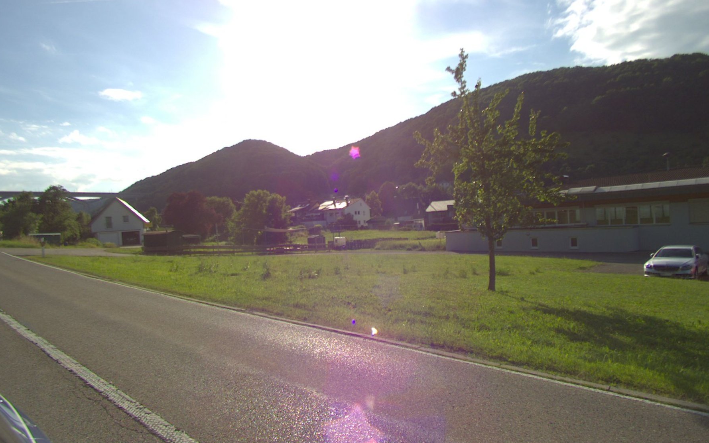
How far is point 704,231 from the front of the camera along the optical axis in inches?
1142

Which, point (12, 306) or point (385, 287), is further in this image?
point (385, 287)

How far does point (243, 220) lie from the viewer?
61923 millimetres

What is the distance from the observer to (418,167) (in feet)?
38.8

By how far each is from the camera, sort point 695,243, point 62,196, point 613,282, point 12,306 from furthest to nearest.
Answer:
point 62,196 > point 695,243 > point 613,282 > point 12,306

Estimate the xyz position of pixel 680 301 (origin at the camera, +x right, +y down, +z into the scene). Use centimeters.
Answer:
(846, 201, 1068)

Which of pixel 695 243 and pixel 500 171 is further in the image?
pixel 695 243

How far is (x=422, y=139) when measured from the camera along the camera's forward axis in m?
11.5

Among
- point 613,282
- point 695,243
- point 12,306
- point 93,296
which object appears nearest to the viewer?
point 12,306

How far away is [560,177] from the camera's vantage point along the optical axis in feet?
36.4

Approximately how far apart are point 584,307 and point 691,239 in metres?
27.8

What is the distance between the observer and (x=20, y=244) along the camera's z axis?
38.9 m

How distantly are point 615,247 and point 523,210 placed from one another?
26.3 metres

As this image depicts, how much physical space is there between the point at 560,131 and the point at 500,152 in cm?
163

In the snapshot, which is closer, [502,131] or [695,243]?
[502,131]

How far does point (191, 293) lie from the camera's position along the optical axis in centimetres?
933

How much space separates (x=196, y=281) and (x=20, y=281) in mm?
5129

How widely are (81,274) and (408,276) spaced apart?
1268 centimetres

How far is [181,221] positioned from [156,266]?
55.9 m

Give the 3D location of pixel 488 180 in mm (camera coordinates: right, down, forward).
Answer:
(3955, -1187, 11957)

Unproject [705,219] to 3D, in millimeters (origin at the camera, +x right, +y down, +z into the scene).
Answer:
(24567, -147, 29018)

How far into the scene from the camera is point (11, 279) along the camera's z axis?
39.7ft

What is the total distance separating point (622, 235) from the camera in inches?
1235
